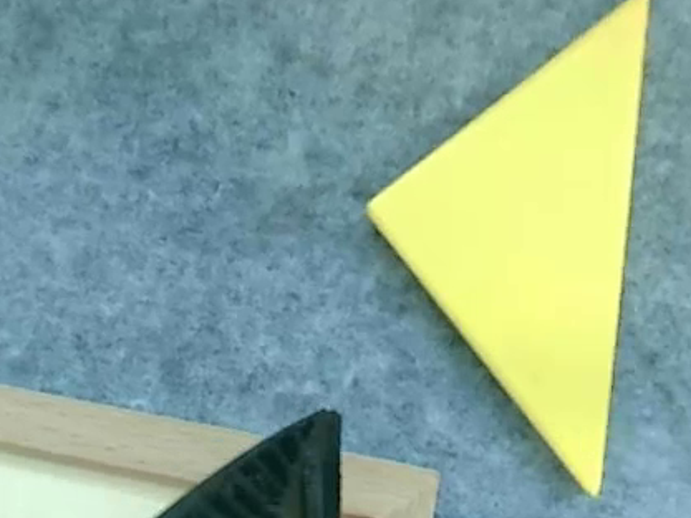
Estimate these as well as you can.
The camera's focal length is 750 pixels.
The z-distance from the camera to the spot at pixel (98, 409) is 0.144 metres.
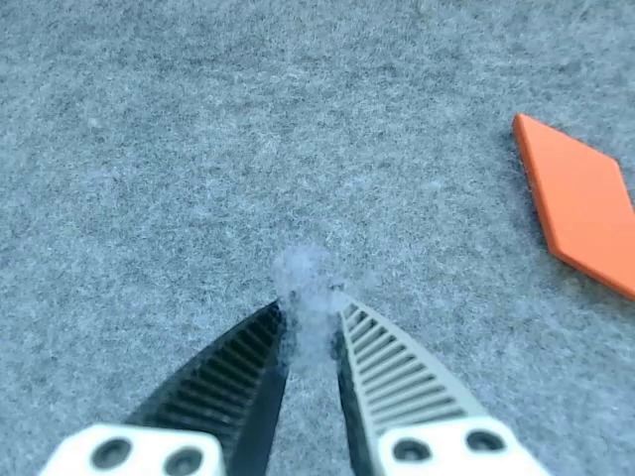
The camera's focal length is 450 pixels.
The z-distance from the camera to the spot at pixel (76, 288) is 0.183 metres.
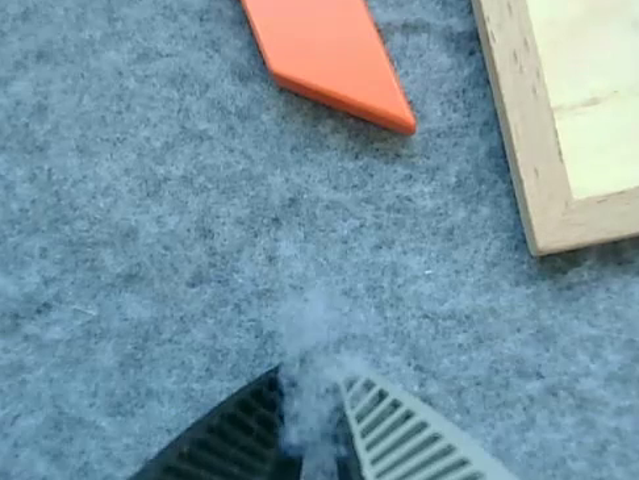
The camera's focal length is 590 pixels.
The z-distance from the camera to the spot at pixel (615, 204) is 0.115 metres.
